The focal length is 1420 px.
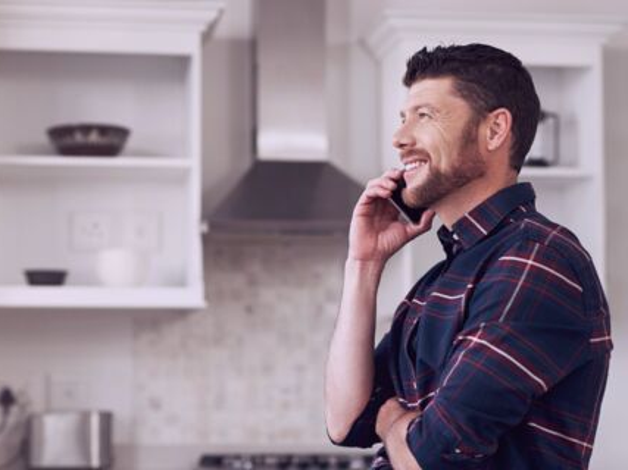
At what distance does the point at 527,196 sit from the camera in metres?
1.74

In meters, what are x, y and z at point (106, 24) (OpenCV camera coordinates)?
(-0.58, -0.59, 3.96)

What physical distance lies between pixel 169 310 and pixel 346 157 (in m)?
0.72

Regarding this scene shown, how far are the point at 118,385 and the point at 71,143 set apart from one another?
30.4 inches

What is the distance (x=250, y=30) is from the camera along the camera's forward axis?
437 centimetres

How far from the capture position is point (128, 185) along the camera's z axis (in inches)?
168

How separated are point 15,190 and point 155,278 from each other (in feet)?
1.62

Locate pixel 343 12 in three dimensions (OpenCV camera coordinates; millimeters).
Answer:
(92, -695, 4415)

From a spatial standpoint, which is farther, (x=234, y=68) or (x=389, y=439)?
(x=234, y=68)

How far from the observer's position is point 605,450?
14.6 feet

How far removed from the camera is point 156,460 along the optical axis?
4.27m

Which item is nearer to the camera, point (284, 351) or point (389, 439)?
point (389, 439)

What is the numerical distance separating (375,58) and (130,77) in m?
0.76

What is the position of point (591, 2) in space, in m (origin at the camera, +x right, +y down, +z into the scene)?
(0.89, -0.75, 4.56)

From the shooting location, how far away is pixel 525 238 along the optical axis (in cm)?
163

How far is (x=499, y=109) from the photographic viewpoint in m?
1.71

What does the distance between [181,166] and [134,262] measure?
12.1 inches

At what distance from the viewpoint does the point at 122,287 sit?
13.1ft

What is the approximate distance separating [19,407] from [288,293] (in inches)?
34.6

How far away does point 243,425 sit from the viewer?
432 cm
